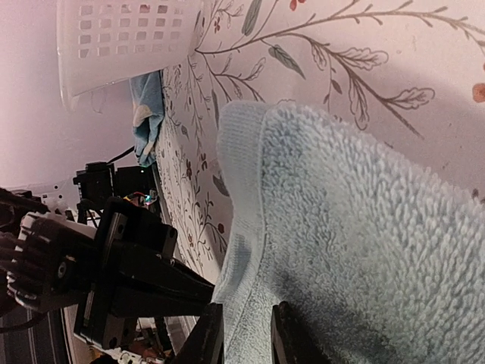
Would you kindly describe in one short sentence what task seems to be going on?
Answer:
The robot seems to be handling a towel, perhaps to fold it or put it away.
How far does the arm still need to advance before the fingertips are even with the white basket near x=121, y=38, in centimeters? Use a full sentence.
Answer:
Looking down the gripper's axis, the fingertips are behind the white basket near x=121, y=38 by 11.7 centimeters.
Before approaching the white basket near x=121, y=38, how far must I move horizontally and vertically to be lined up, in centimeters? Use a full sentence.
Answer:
Relative to where the gripper currently aims, the white basket near x=121, y=38 lies 8.8 centimeters to the left and 11.4 centimeters up.
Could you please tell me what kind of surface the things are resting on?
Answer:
A light surface with a leafy floral print
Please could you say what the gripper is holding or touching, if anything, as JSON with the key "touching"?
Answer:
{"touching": "light blue towel"}
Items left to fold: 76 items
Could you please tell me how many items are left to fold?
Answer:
76 items
